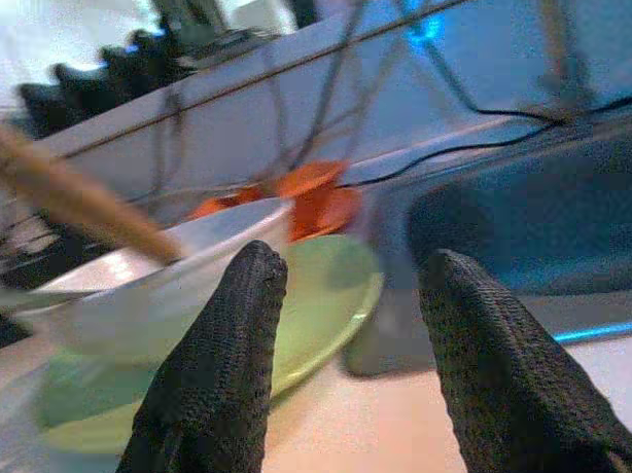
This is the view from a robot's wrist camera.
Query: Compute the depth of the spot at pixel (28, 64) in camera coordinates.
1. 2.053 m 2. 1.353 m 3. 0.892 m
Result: 3. 0.892 m
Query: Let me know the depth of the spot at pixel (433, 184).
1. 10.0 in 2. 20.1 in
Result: 2. 20.1 in
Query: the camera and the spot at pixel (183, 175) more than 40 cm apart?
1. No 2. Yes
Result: 2. Yes
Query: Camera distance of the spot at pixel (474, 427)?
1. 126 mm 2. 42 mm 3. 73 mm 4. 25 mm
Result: 3. 73 mm
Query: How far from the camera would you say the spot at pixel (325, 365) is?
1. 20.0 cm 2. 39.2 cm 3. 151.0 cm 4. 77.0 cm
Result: 1. 20.0 cm
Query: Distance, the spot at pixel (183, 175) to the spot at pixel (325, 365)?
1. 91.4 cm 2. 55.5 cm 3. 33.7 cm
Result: 2. 55.5 cm
